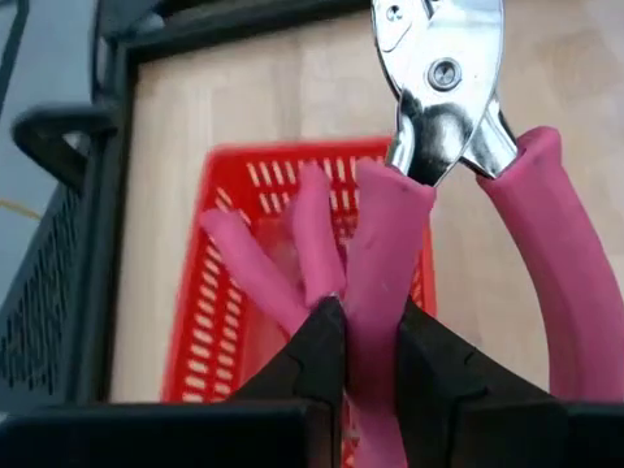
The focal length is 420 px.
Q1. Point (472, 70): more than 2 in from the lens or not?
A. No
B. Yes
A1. B

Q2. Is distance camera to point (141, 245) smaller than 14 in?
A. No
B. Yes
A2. B

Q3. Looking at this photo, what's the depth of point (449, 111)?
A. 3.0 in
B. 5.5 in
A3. A

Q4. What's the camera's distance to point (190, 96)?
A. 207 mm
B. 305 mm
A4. B

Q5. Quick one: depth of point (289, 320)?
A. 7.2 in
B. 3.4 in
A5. A

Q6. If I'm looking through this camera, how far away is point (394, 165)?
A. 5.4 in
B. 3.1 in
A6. B

